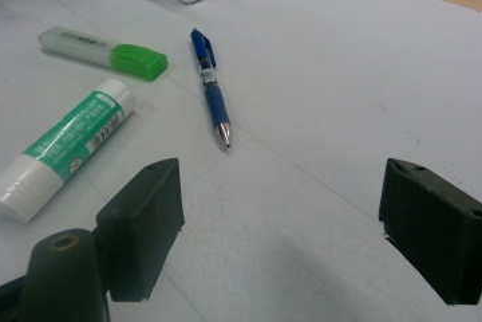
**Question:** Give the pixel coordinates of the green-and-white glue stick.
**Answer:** (x=62, y=146)

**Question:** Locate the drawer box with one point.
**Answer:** This photo doesn't show any drawer box.

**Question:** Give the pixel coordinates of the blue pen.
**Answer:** (x=210, y=87)

